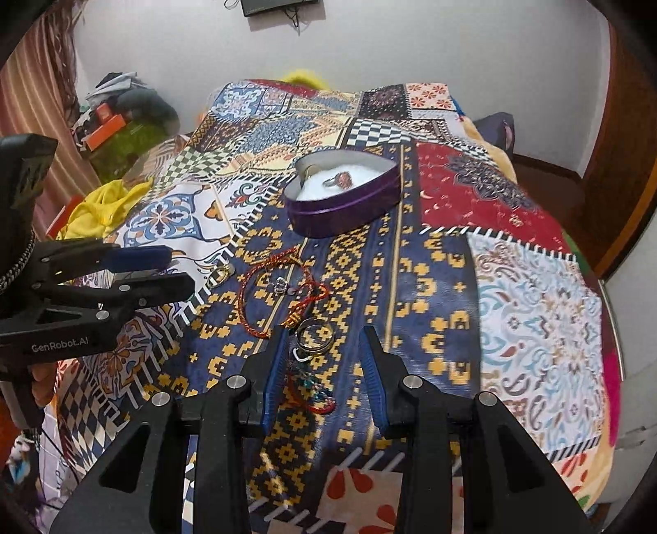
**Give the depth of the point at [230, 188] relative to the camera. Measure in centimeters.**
It's roughly 27.9 centimeters from the lens.

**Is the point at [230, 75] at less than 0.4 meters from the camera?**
No

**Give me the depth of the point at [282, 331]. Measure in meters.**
Close to 0.107 meters.

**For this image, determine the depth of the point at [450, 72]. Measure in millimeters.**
906 millimeters, roughly.

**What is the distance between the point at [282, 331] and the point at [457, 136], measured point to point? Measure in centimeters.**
~57.6 centimeters

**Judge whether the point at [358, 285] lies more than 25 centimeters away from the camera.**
No

